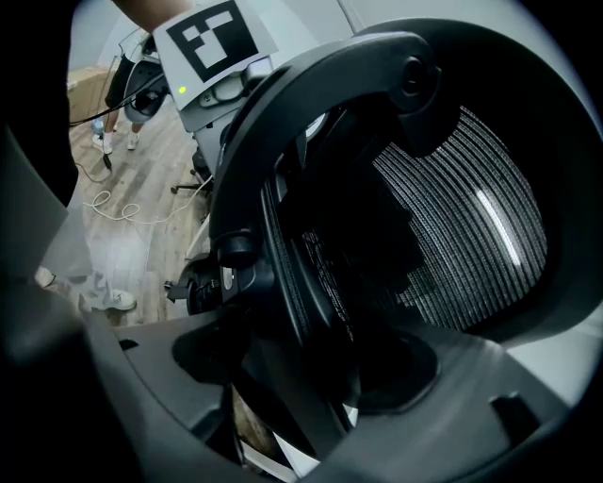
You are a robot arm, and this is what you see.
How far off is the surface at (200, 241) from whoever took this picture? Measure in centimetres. 80.6
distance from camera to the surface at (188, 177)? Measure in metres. 1.206
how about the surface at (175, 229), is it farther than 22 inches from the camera yes
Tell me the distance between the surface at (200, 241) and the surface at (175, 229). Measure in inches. 16.2
